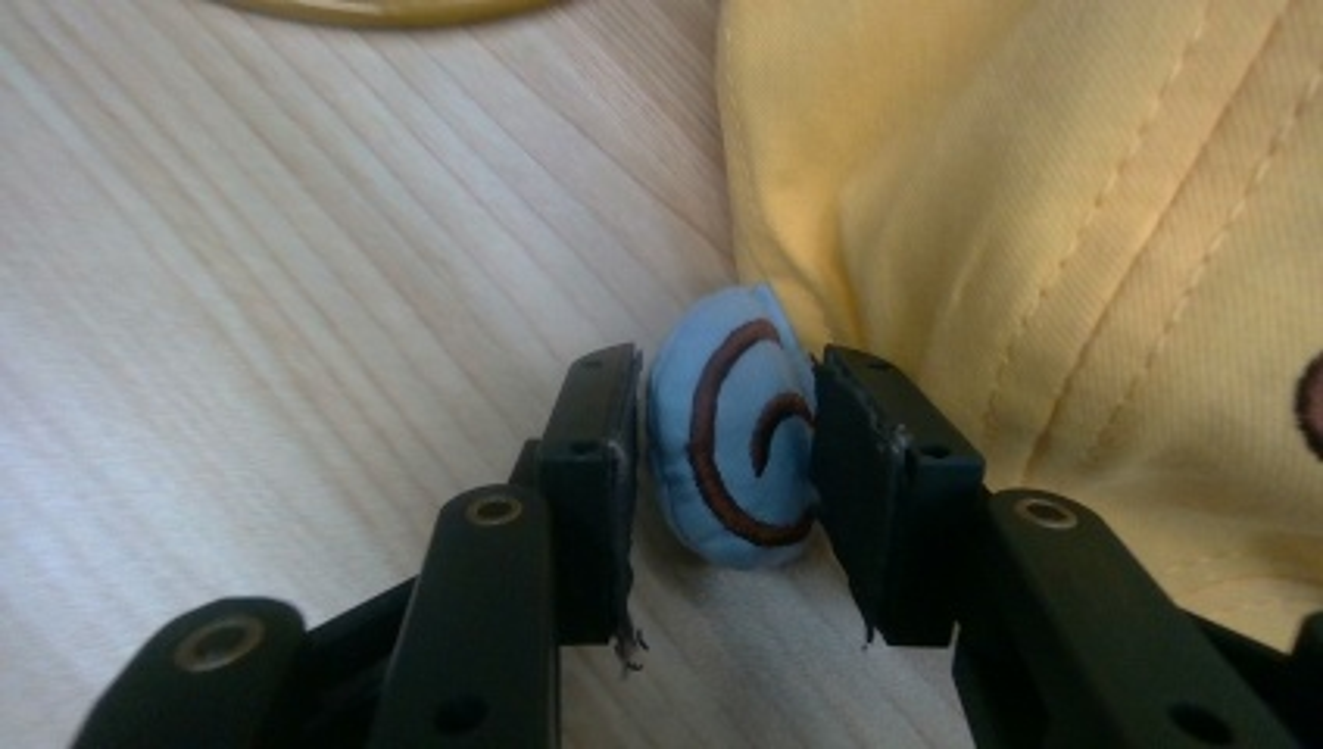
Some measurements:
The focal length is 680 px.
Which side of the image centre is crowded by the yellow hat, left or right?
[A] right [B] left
[A]
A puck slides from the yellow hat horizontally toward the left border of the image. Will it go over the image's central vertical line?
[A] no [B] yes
[B]
